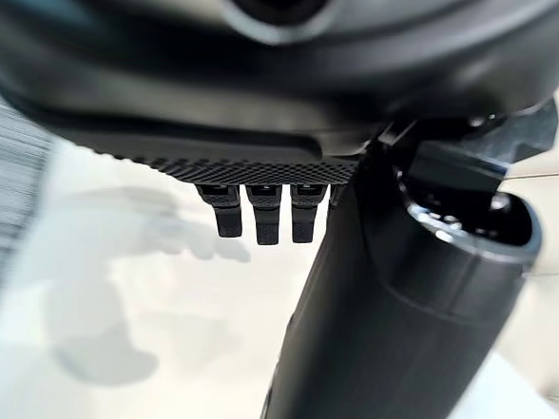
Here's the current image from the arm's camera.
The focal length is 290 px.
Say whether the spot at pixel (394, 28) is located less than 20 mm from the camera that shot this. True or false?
False.
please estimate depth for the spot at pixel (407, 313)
About 61 mm.
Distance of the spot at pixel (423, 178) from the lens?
About 60 mm.
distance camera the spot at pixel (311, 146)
About 67 mm.
